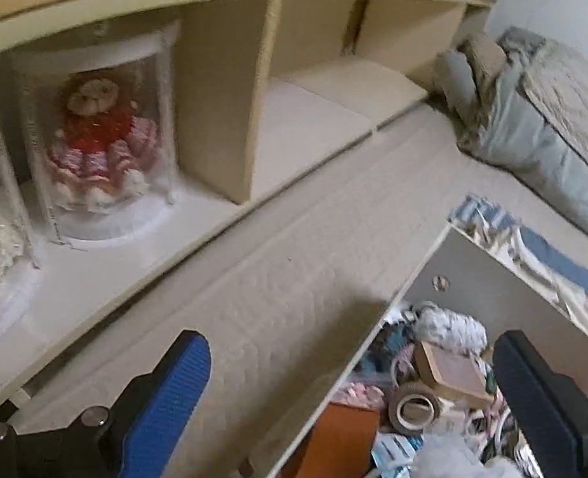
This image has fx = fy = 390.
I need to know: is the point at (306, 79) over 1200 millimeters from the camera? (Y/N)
N
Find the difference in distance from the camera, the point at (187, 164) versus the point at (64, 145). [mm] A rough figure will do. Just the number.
139
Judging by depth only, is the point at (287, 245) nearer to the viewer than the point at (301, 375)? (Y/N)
N
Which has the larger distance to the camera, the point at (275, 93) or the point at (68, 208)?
point at (275, 93)
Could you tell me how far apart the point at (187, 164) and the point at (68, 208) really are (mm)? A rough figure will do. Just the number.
175
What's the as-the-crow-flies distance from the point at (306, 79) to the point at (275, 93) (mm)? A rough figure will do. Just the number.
121
